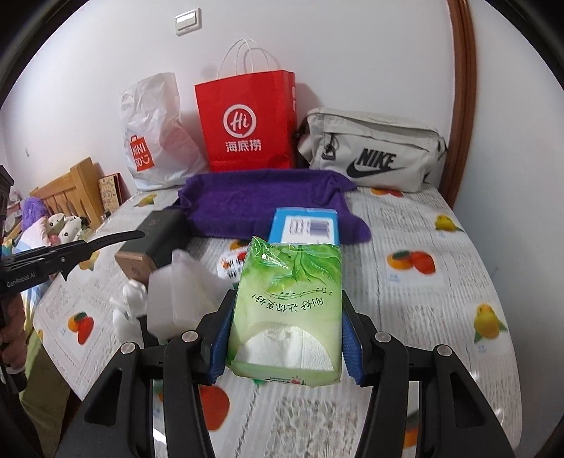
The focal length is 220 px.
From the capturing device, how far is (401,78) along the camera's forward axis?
0.412m

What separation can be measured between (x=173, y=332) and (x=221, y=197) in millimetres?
345

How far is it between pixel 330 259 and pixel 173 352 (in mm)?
87

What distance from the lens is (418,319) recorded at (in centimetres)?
22.2

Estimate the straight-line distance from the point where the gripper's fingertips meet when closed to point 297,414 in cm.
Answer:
13.2

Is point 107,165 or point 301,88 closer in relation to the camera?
point 301,88

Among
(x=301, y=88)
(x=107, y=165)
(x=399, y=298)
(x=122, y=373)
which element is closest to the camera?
(x=122, y=373)

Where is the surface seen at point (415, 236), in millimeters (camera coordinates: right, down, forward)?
(233, -6, 344)

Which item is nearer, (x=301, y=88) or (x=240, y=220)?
(x=240, y=220)

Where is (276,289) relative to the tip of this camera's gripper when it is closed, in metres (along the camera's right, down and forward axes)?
(-0.006, -0.012, -0.027)

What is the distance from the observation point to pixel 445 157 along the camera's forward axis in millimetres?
517

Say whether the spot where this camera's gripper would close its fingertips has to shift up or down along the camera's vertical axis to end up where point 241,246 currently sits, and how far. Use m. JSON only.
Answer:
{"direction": "up", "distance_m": 0.026}

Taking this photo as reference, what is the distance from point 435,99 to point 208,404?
2.662 ft

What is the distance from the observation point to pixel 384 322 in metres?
0.227

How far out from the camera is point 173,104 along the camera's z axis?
41.9cm

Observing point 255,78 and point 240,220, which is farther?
point 255,78

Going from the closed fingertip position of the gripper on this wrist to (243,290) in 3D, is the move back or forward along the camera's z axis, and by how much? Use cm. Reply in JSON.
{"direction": "back", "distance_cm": 2.6}

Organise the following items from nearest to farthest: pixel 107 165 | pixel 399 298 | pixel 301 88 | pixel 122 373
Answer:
pixel 122 373
pixel 399 298
pixel 301 88
pixel 107 165

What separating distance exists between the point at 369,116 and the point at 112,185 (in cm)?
101.6

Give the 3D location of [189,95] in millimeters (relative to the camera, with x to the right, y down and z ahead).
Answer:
(-302, -448, 517)

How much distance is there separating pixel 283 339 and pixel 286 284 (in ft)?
0.089

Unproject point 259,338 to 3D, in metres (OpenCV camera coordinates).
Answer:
(-0.012, 0.043, 0.087)

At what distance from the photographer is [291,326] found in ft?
0.297

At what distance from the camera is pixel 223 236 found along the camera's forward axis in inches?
13.97

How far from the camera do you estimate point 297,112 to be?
1.742ft

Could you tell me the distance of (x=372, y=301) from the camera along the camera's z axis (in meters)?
0.253

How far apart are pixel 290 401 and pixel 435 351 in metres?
0.164
